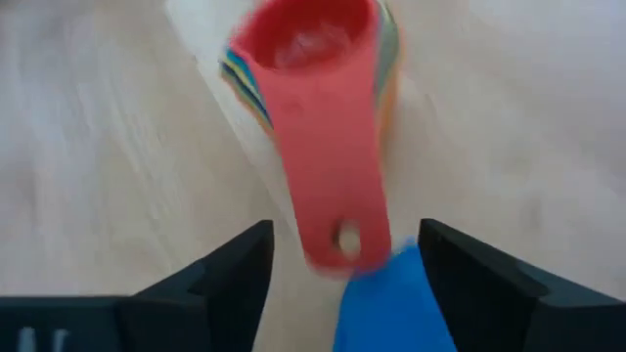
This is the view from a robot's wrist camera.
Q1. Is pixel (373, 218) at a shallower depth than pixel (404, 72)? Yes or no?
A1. Yes

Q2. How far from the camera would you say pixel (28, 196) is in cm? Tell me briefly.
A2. Around 21.5 centimeters.

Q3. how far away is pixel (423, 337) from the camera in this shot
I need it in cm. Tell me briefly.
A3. 13.5 centimeters from the camera.

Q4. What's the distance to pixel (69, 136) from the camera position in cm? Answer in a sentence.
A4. That's 23.4 centimeters.

